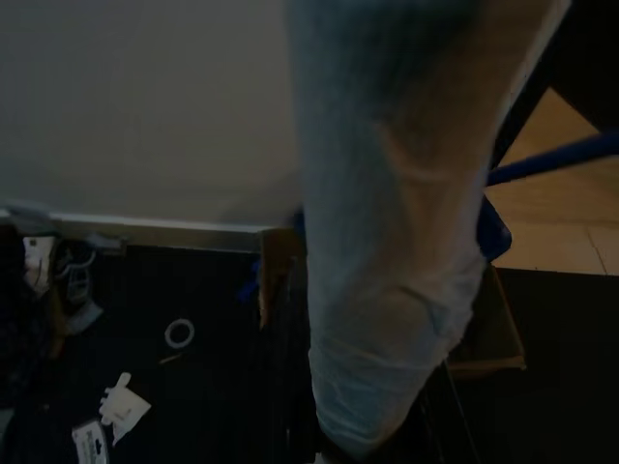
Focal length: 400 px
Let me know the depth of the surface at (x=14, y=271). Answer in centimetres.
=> The range from the camera to the surface at (x=14, y=271) is 69.8 cm.
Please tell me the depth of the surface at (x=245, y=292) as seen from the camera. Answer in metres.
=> The range from the camera to the surface at (x=245, y=292) is 0.808 m.
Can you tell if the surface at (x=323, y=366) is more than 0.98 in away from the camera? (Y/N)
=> Y
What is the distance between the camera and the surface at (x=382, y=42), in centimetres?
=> The surface at (x=382, y=42) appears at a camera distance of 3.8 cm.
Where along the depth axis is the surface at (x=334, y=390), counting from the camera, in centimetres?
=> The z-distance from the camera to the surface at (x=334, y=390) is 5.8 cm.
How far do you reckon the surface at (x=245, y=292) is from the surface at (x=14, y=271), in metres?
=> The distance separating the surface at (x=245, y=292) and the surface at (x=14, y=271) is roughly 0.412 m.
